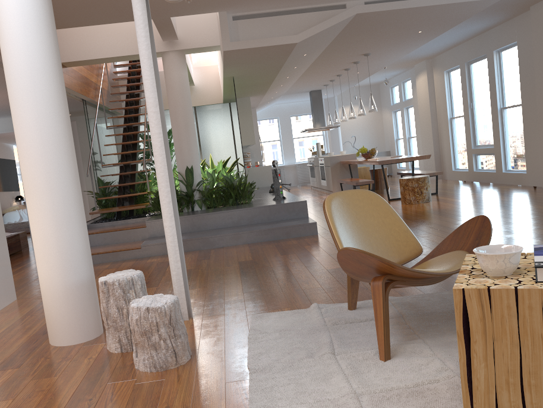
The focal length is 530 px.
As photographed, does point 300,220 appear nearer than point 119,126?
Yes

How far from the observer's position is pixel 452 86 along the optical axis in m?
11.3

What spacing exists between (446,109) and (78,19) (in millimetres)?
8227

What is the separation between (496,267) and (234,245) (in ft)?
15.4

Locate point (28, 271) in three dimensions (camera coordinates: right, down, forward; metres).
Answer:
(-2.86, 0.79, 6.14)

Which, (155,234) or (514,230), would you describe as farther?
(155,234)

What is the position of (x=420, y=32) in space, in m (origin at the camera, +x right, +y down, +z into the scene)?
(2.20, -2.52, 7.84)

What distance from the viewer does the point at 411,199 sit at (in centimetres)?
814

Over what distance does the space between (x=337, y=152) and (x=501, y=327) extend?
1490cm

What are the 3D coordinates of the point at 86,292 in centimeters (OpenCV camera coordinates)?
(-114, 55, 323)

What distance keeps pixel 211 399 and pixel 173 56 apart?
582 centimetres

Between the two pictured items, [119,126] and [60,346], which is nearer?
[60,346]

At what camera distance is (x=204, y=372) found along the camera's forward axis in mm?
2523

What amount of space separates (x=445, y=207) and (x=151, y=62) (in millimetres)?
5193

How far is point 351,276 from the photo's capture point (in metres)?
2.69

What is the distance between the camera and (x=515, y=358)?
158 cm

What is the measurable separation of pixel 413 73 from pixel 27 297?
10.9 m

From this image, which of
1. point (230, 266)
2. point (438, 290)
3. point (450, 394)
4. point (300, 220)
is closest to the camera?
point (450, 394)

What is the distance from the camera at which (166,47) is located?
715 centimetres

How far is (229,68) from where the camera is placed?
7345 mm

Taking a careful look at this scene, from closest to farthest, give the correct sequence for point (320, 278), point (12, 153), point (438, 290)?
point (438, 290), point (320, 278), point (12, 153)

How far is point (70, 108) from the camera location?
9913mm

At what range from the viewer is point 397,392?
207 centimetres
